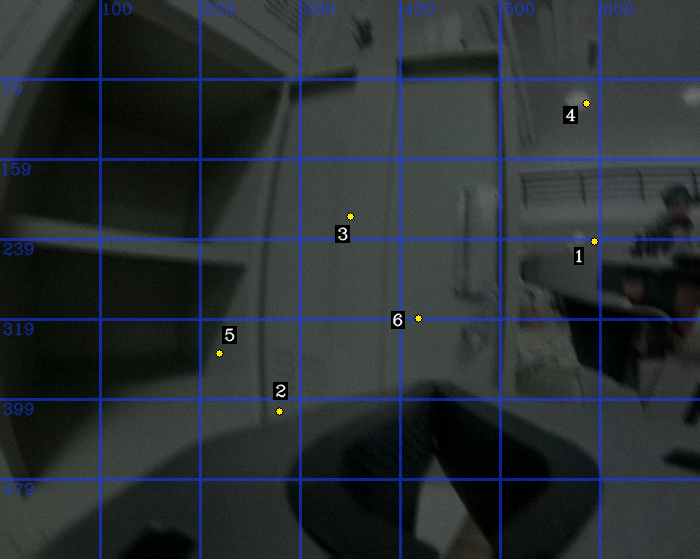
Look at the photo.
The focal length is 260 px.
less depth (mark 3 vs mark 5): Mark 3.
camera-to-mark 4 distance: 119.3 in.
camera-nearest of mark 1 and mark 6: Mark 6.
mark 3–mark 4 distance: 250.4 in.
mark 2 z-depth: 11.5 in.
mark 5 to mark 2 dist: 6.2 in.
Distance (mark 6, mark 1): 250.1 in.
